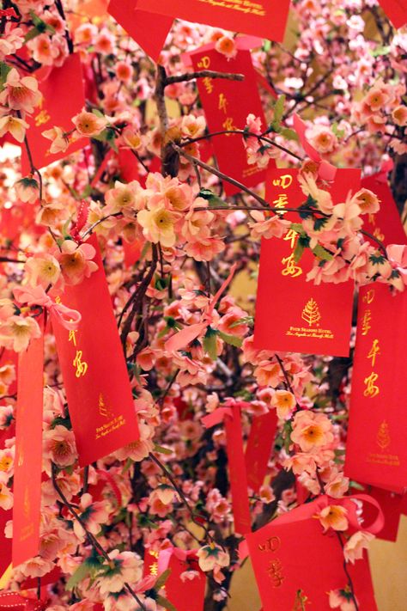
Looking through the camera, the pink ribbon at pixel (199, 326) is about 81.6 centimeters away.
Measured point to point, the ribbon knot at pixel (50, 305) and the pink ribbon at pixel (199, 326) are 12.3 centimeters apart.
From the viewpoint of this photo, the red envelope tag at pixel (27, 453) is 72.8 centimeters away.
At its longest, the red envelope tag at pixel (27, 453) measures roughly 16.3 centimeters.
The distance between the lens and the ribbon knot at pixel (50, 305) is 75.2 centimeters.
